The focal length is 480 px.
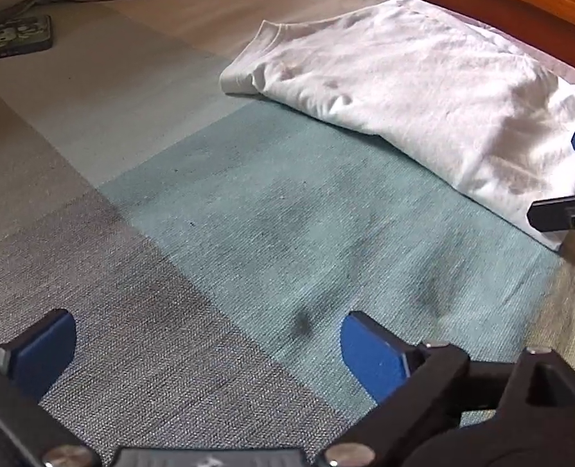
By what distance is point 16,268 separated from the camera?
21.4 cm

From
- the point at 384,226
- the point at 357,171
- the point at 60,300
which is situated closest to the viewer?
the point at 60,300

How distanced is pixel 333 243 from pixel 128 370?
4.83 inches

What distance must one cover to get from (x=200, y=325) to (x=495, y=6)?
1.812 feet

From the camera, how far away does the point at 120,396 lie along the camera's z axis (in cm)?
17.7

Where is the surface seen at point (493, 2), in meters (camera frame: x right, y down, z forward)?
(0.277, -0.286, 0.524)

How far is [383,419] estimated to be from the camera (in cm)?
7.4

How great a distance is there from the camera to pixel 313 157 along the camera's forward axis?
0.299 metres

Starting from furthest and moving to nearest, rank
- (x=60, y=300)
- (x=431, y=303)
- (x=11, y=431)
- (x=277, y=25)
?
(x=277, y=25)
(x=431, y=303)
(x=60, y=300)
(x=11, y=431)

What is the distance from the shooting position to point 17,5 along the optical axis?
445 millimetres

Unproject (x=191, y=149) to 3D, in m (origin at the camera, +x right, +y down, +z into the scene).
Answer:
(-0.060, -0.053, 0.295)

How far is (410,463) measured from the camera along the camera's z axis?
0.062 m

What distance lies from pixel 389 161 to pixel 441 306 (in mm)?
110

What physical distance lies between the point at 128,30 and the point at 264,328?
0.363 meters

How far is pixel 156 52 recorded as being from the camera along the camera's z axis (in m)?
0.397

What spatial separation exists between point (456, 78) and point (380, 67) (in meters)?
0.066

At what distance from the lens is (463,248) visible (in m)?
0.256

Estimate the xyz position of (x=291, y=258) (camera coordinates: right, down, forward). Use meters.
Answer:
(0.002, 0.013, 0.242)

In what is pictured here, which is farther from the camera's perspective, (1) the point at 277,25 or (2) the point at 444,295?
(1) the point at 277,25

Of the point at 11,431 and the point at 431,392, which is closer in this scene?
the point at 11,431

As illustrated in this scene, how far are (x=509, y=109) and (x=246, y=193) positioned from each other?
0.732 feet

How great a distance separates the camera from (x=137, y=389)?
0.181 m

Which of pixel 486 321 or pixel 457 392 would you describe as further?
pixel 486 321
